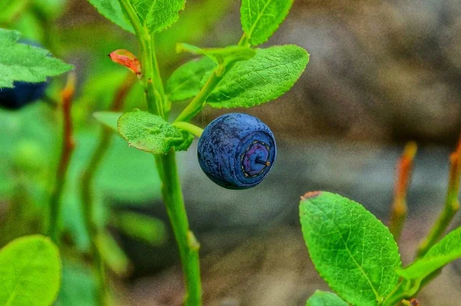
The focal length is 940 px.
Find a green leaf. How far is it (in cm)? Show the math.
Location: (260, 78)
Endpoints: (209, 104), (307, 54)
Size in the image = √((307 − 209)² + (104 − 54)²) = 110 px
Actual size ≈ 1.1 cm
Distance = focal length × actual size / size in the image = 940 × 1.1 / 110 = 9.4 cm
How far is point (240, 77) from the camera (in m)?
0.091
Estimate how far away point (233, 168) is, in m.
0.096
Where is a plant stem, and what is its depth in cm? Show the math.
Location: (62, 161)
Endpoints: (53, 241), (73, 74)
Size in the image = √((73 − 53)² + (241 − 74)²) = 168 px
Actual size ≈ 2.1 cm
Distance = focal length × actual size / size in the image = 940 × 2.1 / 168 = 11.8 cm
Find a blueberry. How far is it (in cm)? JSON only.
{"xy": [237, 151], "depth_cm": 9.6}
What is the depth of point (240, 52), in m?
0.081
